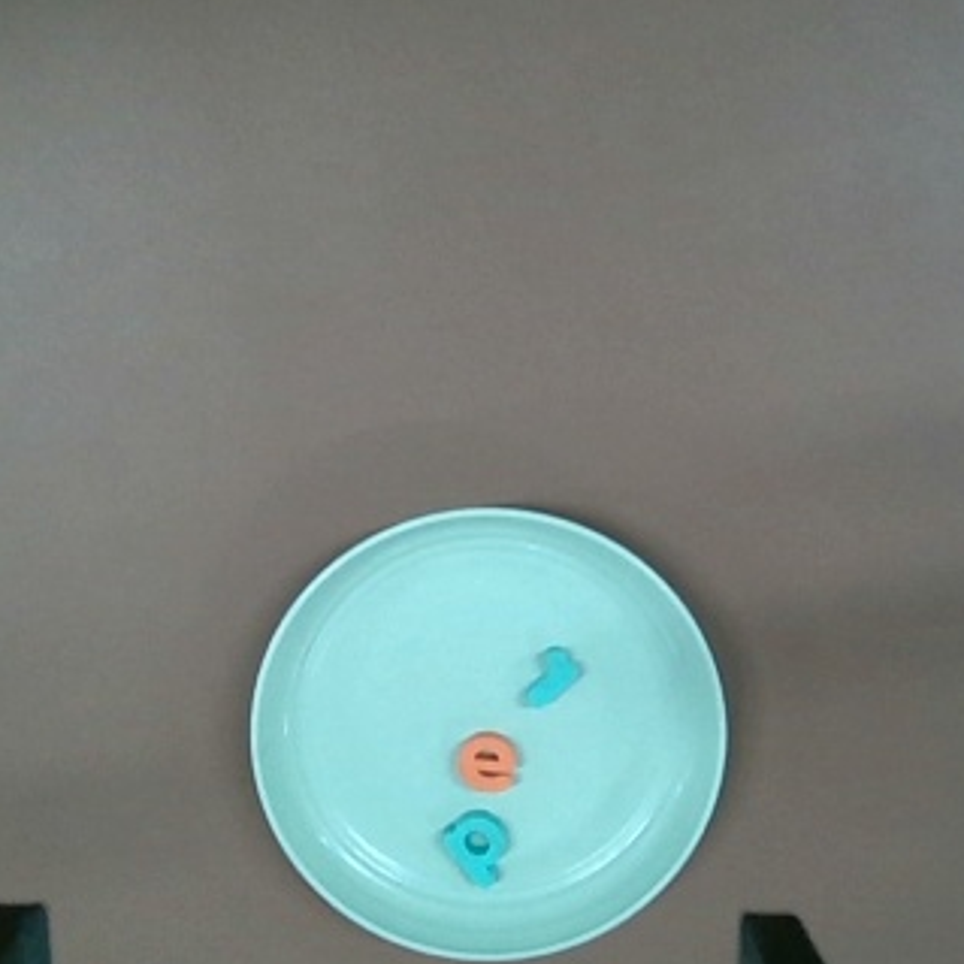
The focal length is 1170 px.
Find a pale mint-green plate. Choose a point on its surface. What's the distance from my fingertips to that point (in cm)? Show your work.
Where the fingertips would meet: at (404, 938), depth ~ 16.4 cm
Pale mint-green plate: at (403, 657), depth ~ 50.2 cm
Ahead = object depth - fingertip depth = 50.2 - 16.4 = 33.8 cm
Right of the fingertips ~ -2.3 cm
Down from the fingertips ~ 0.2 cm
Distance = sqrt(ahead**2 + right**2 + down**2) = sqrt(33.8**2 + (-2.3)**2 + 0.2**2) = 33.9 cm
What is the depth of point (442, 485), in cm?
49.4
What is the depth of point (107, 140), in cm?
47.4
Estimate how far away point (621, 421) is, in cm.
48.9
